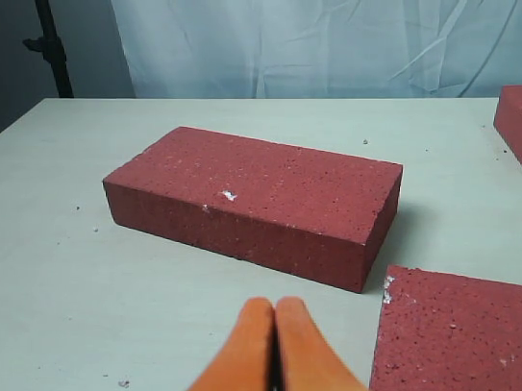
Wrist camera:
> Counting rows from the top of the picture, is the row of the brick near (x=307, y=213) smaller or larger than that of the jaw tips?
Smaller.
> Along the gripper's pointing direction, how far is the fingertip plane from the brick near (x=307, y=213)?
Approximately 23.7 cm.
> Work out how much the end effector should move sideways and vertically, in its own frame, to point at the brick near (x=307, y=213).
2.7 cm right / 5.9 cm down.
